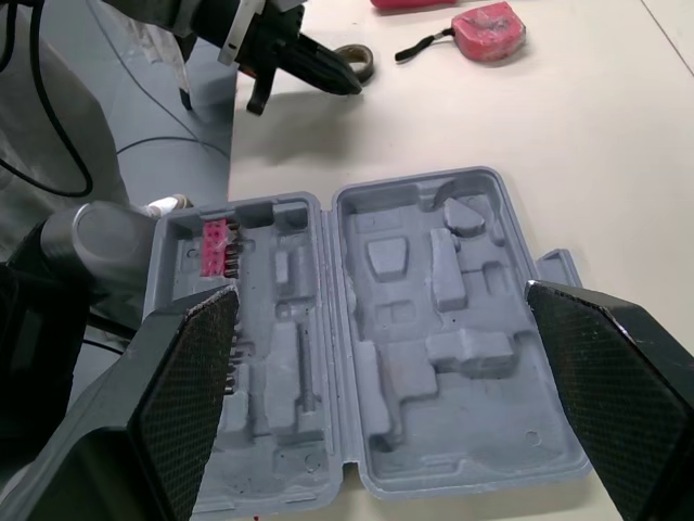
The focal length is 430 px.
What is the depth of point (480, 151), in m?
0.331
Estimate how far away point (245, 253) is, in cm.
30.3
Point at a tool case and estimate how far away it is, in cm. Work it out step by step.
Location: (392, 357)
Opposite edges: (346, 186), (391, 498)
Apparent size = sqrt((391 - 346)^2 + (498 - 186)^2) = 315 px
Actual size ≈ 19.4 cm
Depth = focal length * actual size / apparent size = 430 * 19.4 / 315 = 26.5 cm
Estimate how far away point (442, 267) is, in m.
0.272
